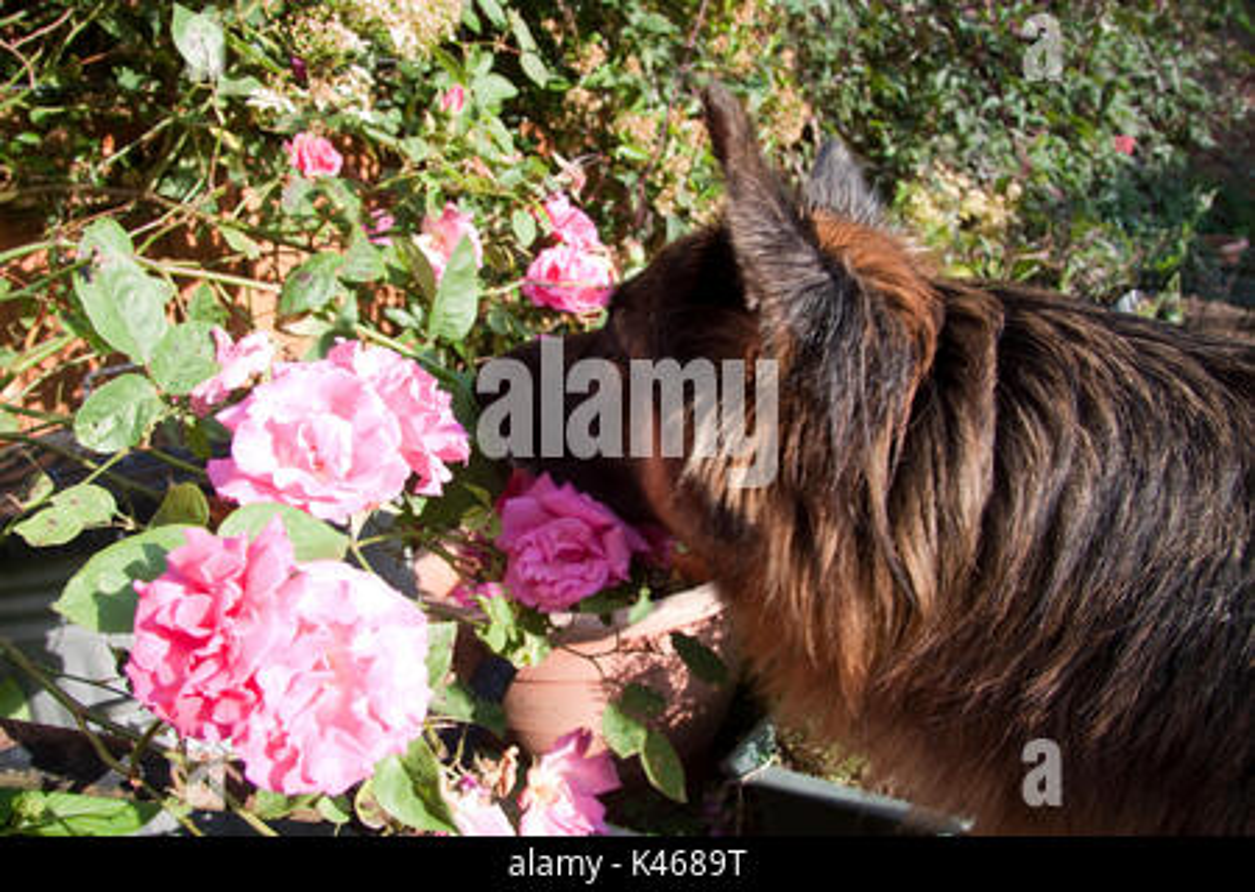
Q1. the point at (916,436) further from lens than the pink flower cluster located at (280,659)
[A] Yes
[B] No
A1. A

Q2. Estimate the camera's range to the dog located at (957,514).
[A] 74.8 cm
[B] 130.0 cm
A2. A

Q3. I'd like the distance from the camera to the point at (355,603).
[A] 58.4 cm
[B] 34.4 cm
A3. A

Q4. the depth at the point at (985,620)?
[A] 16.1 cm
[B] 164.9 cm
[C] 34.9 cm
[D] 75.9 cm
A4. D

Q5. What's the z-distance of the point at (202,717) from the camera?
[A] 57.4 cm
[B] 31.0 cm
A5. A

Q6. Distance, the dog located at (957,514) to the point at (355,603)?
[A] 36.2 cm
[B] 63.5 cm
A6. A

